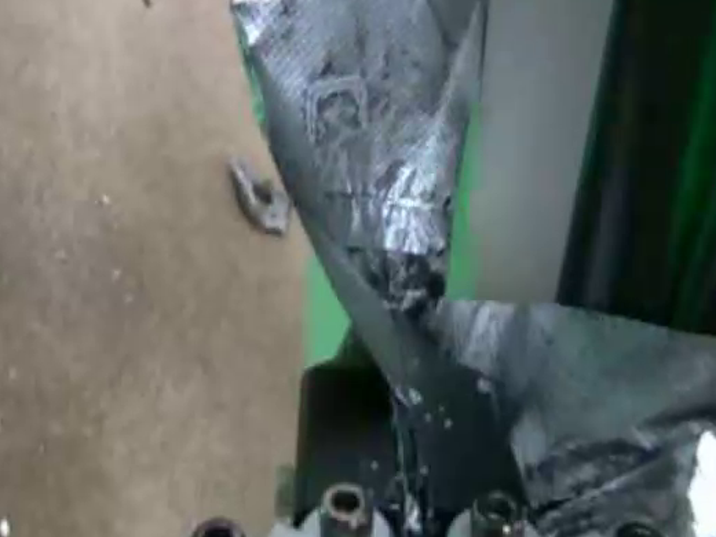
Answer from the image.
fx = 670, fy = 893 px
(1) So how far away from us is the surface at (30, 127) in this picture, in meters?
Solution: Close to 0.448 m.
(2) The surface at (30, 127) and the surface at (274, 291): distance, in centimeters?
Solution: I'd say 19.0 cm.
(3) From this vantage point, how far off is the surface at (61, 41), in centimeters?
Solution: 50.6 cm, roughly.
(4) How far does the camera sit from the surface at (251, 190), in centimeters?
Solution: Around 54.5 cm.
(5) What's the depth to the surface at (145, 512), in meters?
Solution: 0.363 m or so.
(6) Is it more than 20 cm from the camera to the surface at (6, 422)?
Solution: yes
